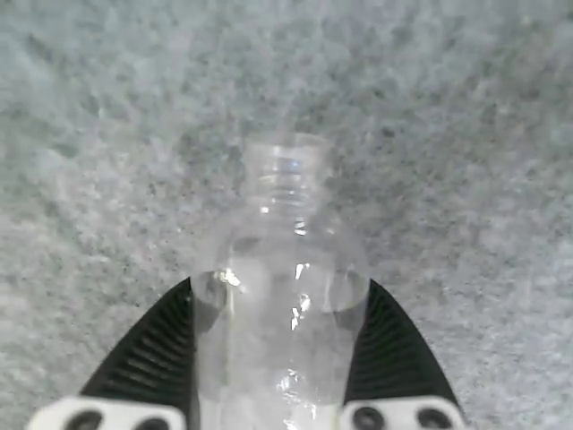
Q: What depth does the camera see point (388, 274) at?
A: 124 millimetres
Q: What's the range from the camera to point (124, 158)?
A: 115 millimetres
Q: nearer the camera? point (171, 360) or point (63, 312)
A: point (171, 360)
Q: Say the depth of point (484, 235).
A: 116 millimetres
